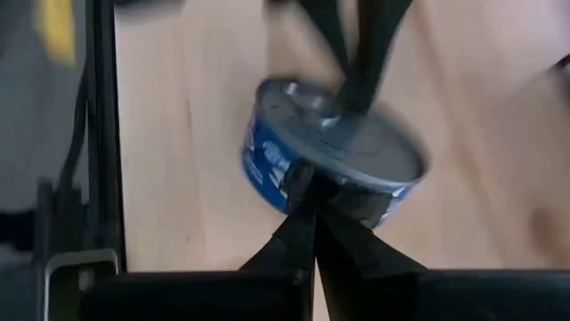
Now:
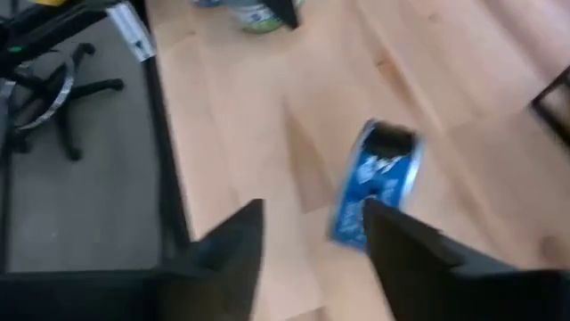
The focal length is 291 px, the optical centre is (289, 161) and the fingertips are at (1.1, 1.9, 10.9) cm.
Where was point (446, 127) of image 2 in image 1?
[459, 73]
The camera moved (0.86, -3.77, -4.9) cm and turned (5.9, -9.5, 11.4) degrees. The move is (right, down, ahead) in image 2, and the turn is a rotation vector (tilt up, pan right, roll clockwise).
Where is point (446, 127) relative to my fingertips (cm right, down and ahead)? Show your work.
Match in image 1: (459, 73)
Lens distortion: small
Corrected for the turn = (459, 73) rotated by (-5.9, 9.5, -11.4) degrees = (503, 58)
Disparity in y = 58 − 127 = -69 px
Pixels from centre = 58 − 161 = -103 px
Depth = (focal length × move down − pixels from centre × move ahead) / disparity = (291 × (-3.77) − (-103) × (-4.9)) / (-69) = (-1097.07 − 504.7) / (-69) = -1601.77 / (-69) = 23.2 cm
Right of the camera = (x − centre x) × depth / focal length = (446 − 289) × 23.2 / 291 = 12.5 cm
Down from the camera = (y − centre y) × depth / focal length = (127 − 161) × 23.2 / 291 = -2.7 cm
Offset = (right, down, depth) − fingertips = (12.5, -2.7, 23.2) − (1.1, 1.9, 10.9) = (11.4, -4.6, 12.3) cm
Between the fingers? no
